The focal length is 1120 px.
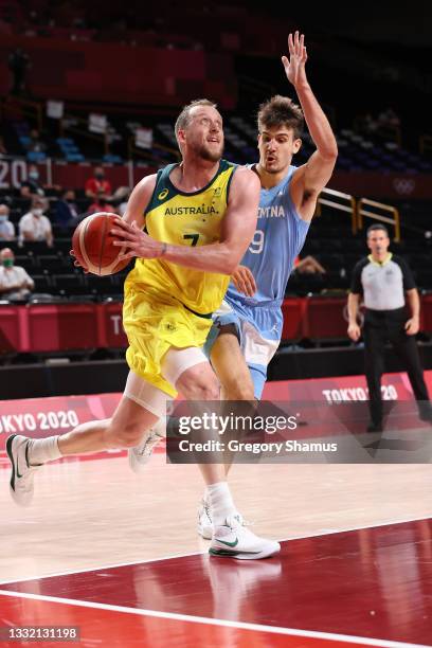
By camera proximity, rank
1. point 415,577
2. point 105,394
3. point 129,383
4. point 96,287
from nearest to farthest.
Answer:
point 415,577 < point 129,383 < point 105,394 < point 96,287

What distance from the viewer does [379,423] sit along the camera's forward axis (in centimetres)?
1248

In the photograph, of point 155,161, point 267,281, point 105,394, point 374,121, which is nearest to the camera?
point 267,281

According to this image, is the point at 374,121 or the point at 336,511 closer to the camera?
the point at 336,511

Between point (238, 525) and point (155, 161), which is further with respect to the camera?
point (155, 161)

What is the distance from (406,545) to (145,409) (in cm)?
149

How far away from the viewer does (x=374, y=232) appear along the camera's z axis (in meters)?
12.0

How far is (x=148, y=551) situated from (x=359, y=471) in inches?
149

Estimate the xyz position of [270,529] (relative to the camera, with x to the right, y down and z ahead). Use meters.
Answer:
(0.31, 1.17, 6.38)

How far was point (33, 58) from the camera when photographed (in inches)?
1085

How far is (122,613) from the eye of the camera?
4.33 m

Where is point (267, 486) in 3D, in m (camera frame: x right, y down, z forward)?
(0.38, 1.21, 8.39)

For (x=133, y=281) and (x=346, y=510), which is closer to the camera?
(x=133, y=281)

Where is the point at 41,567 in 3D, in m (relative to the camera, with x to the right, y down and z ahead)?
(-0.84, 1.17, 5.43)

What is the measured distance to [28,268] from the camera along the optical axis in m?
16.8

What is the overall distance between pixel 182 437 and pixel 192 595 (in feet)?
22.6

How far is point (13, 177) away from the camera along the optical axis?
858 inches

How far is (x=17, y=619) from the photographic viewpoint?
4.25m

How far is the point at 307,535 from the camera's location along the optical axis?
614 cm

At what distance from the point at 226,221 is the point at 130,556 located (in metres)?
1.75

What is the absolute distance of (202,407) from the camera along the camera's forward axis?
5.54 m

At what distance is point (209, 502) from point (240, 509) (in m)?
1.55

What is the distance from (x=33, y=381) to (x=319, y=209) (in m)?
14.8
